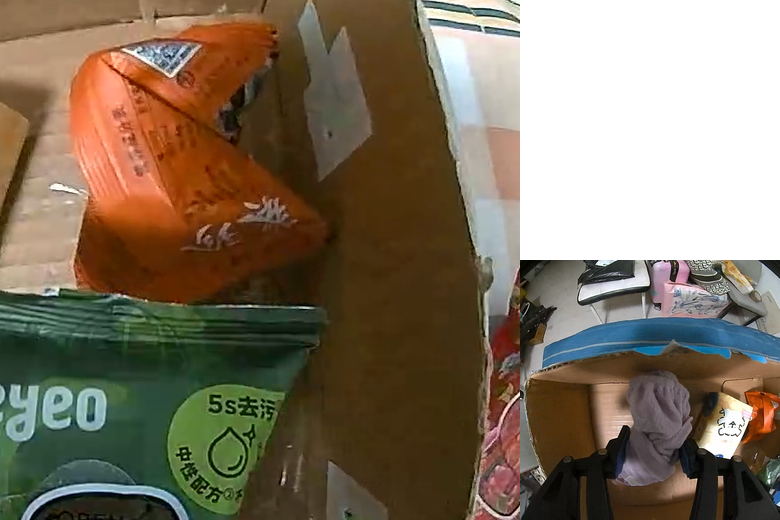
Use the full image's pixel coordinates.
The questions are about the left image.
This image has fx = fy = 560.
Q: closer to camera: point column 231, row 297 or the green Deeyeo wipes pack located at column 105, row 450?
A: green Deeyeo wipes pack located at column 105, row 450
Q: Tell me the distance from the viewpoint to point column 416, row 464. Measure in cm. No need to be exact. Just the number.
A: 11
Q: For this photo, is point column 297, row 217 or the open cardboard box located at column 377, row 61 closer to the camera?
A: open cardboard box located at column 377, row 61
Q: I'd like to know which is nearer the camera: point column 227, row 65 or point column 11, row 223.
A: point column 227, row 65
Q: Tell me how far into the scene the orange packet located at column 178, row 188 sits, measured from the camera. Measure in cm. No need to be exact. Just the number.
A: 14
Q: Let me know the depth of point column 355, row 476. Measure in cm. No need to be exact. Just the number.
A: 15
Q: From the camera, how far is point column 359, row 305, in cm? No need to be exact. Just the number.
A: 15
